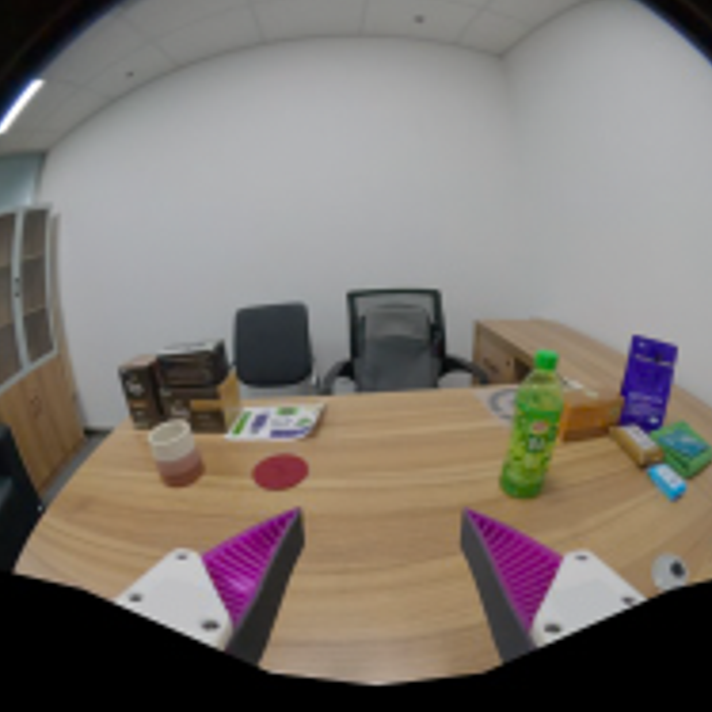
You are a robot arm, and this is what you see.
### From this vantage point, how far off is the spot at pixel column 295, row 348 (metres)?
1.529 metres

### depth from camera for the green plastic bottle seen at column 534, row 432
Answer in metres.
0.347 metres

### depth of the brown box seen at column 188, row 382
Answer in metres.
0.576 metres

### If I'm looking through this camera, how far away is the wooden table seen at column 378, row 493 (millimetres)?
429 millimetres

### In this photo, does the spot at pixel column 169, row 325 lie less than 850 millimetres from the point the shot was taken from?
no

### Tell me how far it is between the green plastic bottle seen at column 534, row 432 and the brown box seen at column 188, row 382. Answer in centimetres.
58.1 centimetres

